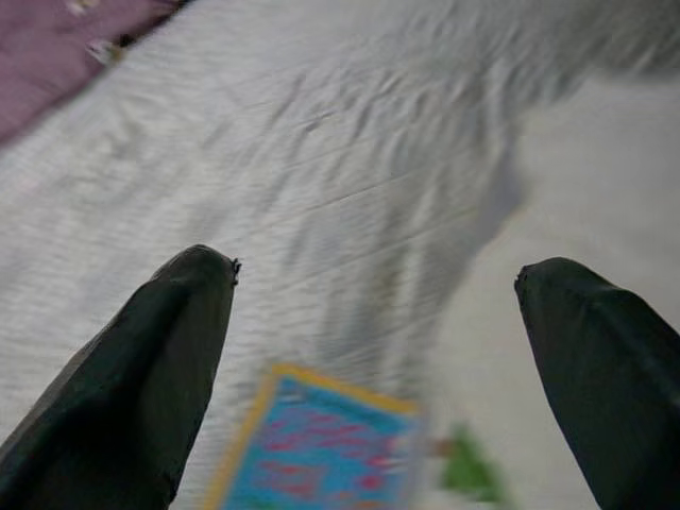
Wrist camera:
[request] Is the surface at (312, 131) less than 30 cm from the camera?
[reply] no
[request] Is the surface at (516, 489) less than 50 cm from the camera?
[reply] yes
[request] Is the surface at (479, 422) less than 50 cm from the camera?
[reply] yes
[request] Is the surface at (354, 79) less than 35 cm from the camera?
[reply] no
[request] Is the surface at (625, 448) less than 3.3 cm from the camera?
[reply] no
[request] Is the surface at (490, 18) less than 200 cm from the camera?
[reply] yes
